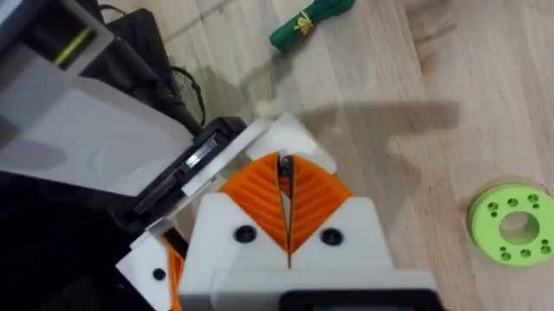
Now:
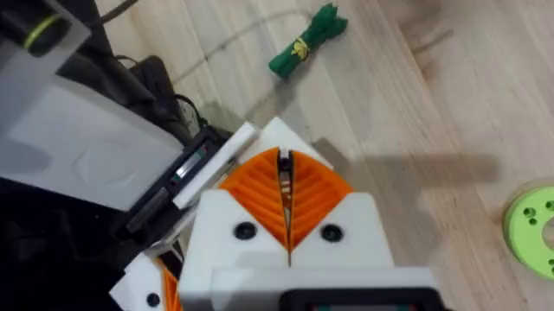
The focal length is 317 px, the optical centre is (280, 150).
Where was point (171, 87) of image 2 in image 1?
[163, 47]
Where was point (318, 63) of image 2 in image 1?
[319, 38]
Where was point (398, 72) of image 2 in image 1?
[398, 61]
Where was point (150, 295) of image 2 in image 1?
[156, 270]
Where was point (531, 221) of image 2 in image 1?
[493, 214]
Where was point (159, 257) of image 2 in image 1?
[164, 235]
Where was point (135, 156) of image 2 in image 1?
[148, 151]
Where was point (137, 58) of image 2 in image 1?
[125, 10]
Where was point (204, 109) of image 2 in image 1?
[198, 74]
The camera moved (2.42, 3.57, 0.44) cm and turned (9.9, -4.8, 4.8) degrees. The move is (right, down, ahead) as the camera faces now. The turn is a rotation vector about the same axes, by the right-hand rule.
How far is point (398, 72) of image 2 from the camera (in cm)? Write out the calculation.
Same point in image 1: (398, 61)
Lens distortion: small
With the camera's turn undone = (398, 61) rotated by (-9.9, 4.8, -4.8) degrees = (419, 105)
Disparity in y = 105 − 72 = 33 px
Pixels from centre = 105 − 150 = -45 px
Depth = (focal length × move down − pixels from centre × move ahead) ÷ disparity = (317 × 3.57 − (-45) × 0.44) ÷ 33 = (1131.69 − (-19.8)) ÷ 33 = 1151.49 ÷ 33 = 34.9 cm
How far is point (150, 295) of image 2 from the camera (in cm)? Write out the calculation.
Same point in image 1: (156, 270)
Lens distortion: small
With the camera's turn undone = (156, 270) rotated by (-9.9, 4.8, -4.8) degrees = (190, 343)
Disparity in y = 343 − 295 = 48 px
Pixels from centre = 343 − 150 = 193 px
Depth = (focal length × move down − pixels from centre × move ahead) ÷ disparity = (317 × 3.57 − 193 × 0.44) ÷ 48 = (1131.69 − 84.92) ÷ 48 = 1046.77 ÷ 48 = 21.8 cm
